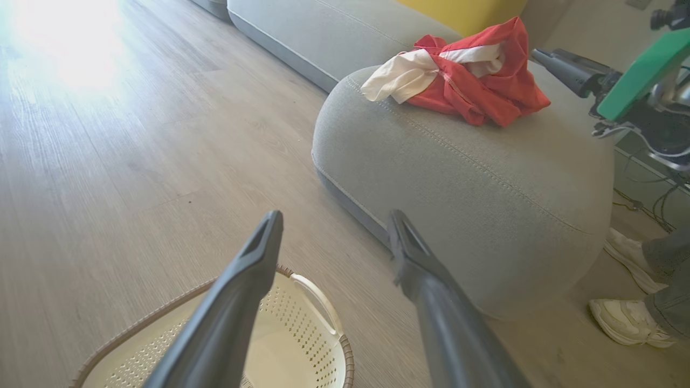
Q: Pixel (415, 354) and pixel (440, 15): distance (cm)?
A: 139.5 cm
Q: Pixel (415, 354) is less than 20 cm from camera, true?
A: no
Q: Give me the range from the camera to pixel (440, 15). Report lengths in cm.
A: Around 123.4 cm.
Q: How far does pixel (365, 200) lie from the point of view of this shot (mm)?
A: Somewhere near 579 mm.
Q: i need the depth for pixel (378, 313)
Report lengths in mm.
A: 556 mm.
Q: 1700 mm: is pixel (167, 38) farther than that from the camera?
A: no
